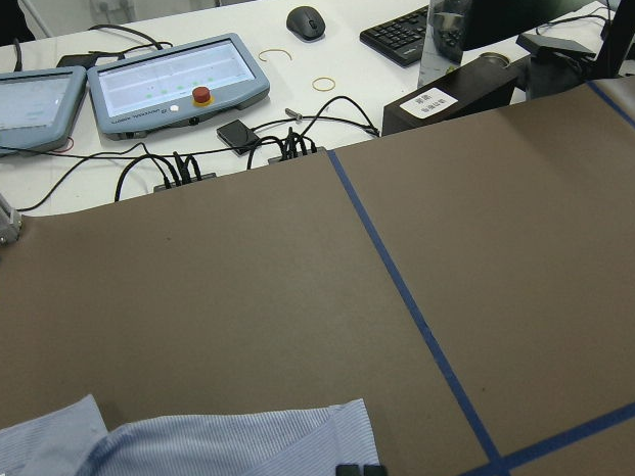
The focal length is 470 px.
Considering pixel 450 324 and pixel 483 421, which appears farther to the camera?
pixel 450 324

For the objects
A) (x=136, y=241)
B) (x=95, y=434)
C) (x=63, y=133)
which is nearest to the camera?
(x=95, y=434)

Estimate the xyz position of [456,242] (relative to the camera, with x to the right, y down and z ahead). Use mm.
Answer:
(149, 5, 507)

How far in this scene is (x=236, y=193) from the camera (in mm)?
565

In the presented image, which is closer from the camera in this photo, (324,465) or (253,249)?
(324,465)

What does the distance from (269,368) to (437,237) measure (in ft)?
0.745

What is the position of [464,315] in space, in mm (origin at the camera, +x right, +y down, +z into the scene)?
(140, 74, 450)

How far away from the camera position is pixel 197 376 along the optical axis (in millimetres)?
418

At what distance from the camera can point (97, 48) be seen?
991 millimetres

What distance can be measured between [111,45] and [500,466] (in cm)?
103.2

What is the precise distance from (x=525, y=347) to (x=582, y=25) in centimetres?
87.0

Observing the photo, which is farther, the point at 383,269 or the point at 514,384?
the point at 383,269

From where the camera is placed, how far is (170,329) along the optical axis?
45.0cm

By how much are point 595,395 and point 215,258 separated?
0.376 m

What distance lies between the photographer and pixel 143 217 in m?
0.545

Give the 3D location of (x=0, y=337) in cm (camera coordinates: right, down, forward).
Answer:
(-30.1, 9.5, 44.9)

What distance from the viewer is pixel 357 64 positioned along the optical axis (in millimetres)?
931

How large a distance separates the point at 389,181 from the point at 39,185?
0.545 m

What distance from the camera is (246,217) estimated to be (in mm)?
540

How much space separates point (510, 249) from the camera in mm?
498

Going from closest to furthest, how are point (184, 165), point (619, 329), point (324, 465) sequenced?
1. point (324, 465)
2. point (619, 329)
3. point (184, 165)

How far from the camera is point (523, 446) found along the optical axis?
373 mm

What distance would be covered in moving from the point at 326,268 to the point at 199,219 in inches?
6.34
